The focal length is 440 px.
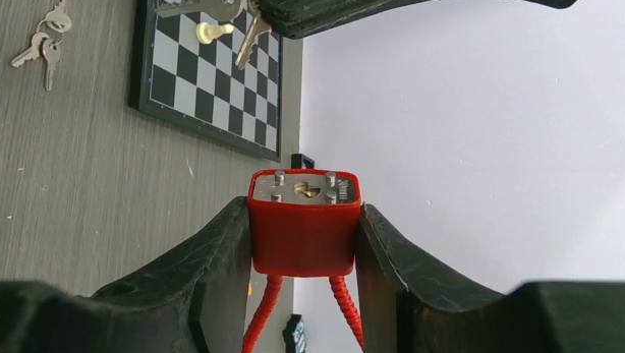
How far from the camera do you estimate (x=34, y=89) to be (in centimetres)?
32.3

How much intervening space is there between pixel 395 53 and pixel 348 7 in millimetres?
732

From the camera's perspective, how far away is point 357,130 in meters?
0.827

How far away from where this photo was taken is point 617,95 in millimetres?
695

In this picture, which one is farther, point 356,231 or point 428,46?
point 428,46

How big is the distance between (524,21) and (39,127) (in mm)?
764

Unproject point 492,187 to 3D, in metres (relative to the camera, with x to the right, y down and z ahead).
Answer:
(0.298, 0.018, 0.730)

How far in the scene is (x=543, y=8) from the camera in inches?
29.84

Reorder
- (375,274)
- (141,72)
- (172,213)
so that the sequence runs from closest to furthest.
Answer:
(375,274)
(141,72)
(172,213)

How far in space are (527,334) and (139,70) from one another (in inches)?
16.74

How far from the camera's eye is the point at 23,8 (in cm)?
31.6

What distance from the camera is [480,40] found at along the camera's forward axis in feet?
2.569

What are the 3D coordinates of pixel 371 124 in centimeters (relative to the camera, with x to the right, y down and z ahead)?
(10.9, -9.7, 82.2)

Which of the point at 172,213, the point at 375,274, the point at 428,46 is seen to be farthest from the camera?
the point at 428,46

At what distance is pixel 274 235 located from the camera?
0.132m

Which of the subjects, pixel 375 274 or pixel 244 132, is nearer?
pixel 375 274

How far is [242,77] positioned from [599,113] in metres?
0.567

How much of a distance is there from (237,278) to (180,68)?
39.2 centimetres

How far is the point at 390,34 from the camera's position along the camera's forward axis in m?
0.844

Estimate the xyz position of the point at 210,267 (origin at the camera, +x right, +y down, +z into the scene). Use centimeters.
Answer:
(-2.1, 1.8, 9.0)

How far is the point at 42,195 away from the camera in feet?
1.076

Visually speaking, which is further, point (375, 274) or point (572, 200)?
point (572, 200)

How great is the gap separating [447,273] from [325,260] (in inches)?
2.14
